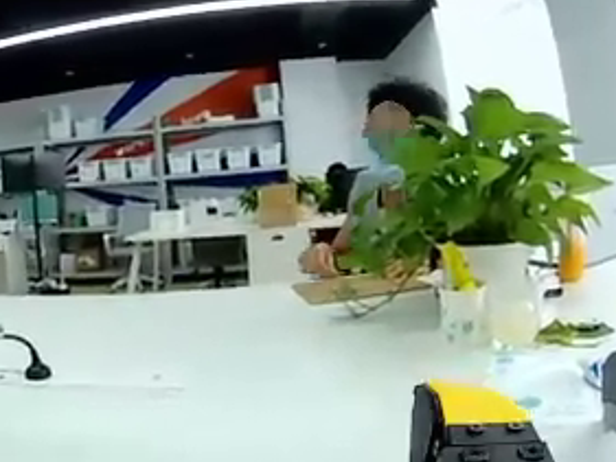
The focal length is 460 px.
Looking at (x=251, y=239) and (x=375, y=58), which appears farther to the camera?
(x=375, y=58)

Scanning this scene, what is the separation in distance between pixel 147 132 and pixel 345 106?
2360mm

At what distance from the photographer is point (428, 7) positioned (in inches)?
164.58

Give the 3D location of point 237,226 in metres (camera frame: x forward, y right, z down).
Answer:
(3.037, -0.464, -0.029)

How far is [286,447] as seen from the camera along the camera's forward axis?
0.403m

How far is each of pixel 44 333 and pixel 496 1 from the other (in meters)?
3.631

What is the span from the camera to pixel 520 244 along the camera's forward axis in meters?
0.660

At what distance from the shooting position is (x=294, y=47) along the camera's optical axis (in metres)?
5.382

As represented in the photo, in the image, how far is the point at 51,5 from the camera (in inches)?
125.44

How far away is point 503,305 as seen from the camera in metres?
0.608

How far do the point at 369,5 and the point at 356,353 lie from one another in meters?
4.666

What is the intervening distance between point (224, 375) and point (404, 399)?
237mm

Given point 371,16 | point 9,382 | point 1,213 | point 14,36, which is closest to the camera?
point 9,382

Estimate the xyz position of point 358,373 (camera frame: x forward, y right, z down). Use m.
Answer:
(0.577, 0.073, 0.181)

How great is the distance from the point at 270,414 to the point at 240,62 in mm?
5531

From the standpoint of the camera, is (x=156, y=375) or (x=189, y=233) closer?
(x=156, y=375)

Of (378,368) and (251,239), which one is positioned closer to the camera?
(378,368)

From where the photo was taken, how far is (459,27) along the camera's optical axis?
3.738 metres

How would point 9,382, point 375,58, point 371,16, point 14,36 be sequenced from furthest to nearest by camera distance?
1. point 375,58
2. point 371,16
3. point 14,36
4. point 9,382

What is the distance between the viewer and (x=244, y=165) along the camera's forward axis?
513.5 centimetres

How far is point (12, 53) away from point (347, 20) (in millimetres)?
3806

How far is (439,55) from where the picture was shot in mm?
4178

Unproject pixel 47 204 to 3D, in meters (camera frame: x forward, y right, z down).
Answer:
(3.608, -2.283, -0.207)
